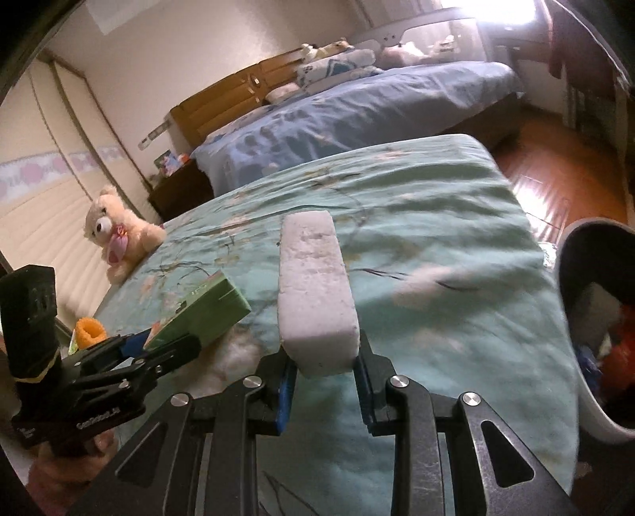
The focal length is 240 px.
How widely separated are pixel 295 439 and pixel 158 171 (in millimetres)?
2561

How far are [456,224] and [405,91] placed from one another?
2.174 feet

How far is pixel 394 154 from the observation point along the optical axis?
28.4 centimetres

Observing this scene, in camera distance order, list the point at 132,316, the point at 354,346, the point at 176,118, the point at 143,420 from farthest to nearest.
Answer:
the point at 176,118
the point at 132,316
the point at 143,420
the point at 354,346

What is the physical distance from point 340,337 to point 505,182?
0.217 metres

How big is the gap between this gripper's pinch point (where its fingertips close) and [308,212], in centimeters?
7.1

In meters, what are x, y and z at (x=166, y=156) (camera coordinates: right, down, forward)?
(-1.411, -1.061, 1.699)

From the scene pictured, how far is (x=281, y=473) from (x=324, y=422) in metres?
0.040

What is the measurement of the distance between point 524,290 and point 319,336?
0.413 feet

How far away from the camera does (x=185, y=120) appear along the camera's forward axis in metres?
1.707

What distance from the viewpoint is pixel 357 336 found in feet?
0.281

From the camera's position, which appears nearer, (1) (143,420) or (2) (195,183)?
(1) (143,420)

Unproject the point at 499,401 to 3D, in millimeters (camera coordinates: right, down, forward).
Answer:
(86, 62, 83)

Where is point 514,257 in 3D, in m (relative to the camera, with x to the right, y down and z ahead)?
(0.128, -0.011, 0.126)

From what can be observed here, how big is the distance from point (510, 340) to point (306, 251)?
0.118 metres

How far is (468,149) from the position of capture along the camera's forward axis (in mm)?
225

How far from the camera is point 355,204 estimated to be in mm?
240

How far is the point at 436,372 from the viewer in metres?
0.110

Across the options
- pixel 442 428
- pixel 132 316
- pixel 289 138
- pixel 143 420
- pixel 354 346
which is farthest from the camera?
pixel 289 138

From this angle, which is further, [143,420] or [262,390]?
[143,420]

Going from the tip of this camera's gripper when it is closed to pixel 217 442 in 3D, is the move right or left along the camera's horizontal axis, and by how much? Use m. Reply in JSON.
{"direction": "left", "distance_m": 0.029}

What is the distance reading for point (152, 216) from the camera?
5.612 ft

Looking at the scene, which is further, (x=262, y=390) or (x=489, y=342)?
(x=489, y=342)

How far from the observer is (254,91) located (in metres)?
1.876

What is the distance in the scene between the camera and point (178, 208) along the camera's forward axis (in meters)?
1.886

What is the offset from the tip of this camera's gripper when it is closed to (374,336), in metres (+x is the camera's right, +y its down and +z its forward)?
(0.029, 0.001, 0.010)

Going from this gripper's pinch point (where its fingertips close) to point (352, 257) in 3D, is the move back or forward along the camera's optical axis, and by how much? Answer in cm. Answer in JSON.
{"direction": "forward", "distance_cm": 6.1}
